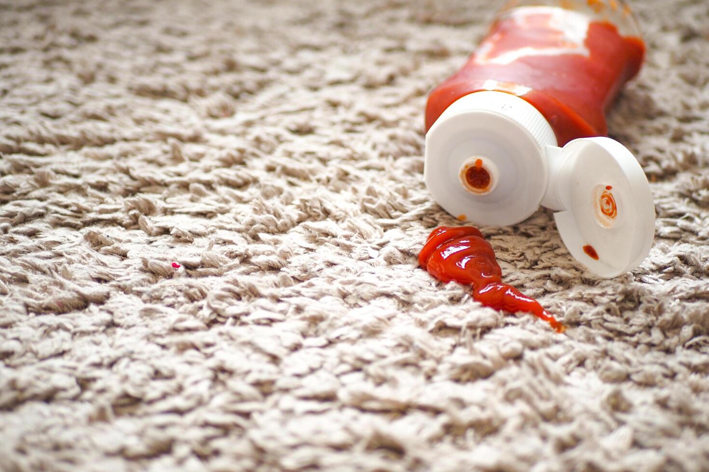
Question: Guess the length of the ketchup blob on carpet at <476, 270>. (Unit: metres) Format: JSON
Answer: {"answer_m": 0.049}

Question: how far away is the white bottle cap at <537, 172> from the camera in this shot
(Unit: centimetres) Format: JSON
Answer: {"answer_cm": 24.7}

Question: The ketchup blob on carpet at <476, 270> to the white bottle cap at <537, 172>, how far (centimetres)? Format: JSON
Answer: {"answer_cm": 3.5}

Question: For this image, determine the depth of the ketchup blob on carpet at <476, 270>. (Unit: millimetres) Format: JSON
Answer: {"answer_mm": 244}

